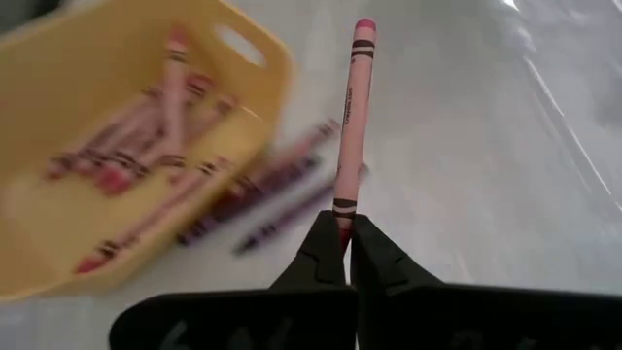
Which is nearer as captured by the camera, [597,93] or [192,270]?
[192,270]

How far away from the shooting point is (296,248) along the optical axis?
17.2cm

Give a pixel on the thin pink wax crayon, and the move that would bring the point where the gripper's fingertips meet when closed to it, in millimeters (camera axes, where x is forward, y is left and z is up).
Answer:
(351, 116), offset (-7, -1, 38)

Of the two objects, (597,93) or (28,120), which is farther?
(597,93)

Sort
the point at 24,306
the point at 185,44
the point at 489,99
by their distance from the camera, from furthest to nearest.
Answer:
the point at 489,99 > the point at 185,44 > the point at 24,306

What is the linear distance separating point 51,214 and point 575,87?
15.08 inches

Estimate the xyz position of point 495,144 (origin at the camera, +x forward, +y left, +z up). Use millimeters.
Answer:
(223, -129, 23)

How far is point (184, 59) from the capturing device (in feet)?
0.644

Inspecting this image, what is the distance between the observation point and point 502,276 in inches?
7.01

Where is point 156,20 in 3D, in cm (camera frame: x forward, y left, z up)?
(18.0, 9.2, 9.0)

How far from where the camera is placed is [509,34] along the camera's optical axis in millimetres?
286

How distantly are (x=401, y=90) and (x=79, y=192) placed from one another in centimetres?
21.7

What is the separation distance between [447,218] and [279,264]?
0.346 feet

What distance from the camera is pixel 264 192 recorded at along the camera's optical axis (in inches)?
7.27

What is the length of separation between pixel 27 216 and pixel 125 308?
68 mm

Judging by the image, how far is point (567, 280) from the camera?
0.597ft

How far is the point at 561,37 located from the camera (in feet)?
0.962

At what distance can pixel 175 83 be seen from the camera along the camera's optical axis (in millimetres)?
185
